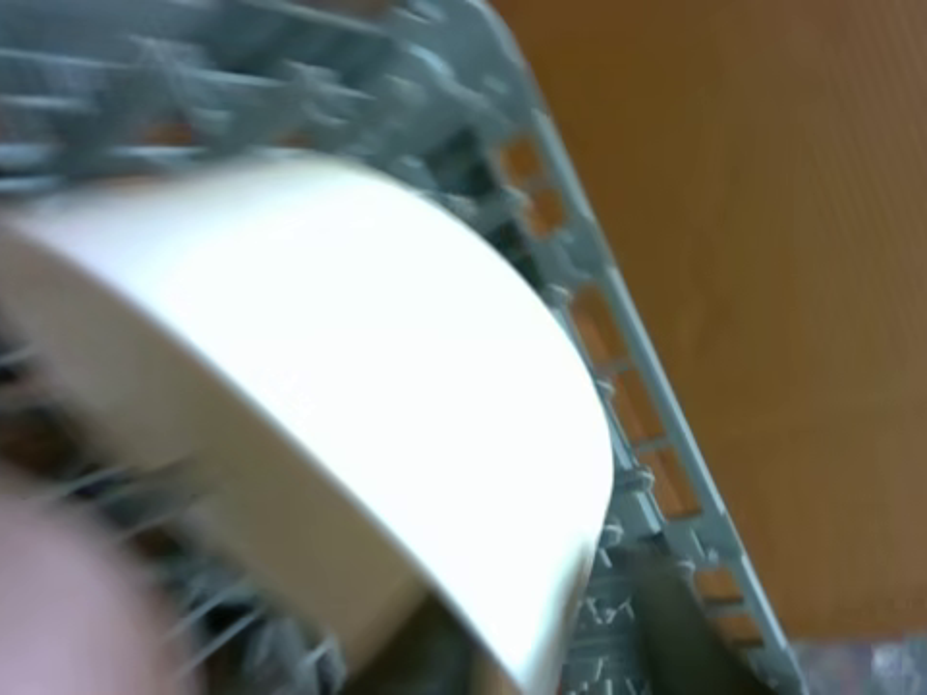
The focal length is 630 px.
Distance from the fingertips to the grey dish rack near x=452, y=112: 0.318 m.
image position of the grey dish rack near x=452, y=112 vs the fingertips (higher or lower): Higher.
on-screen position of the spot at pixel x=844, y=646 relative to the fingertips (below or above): Below.
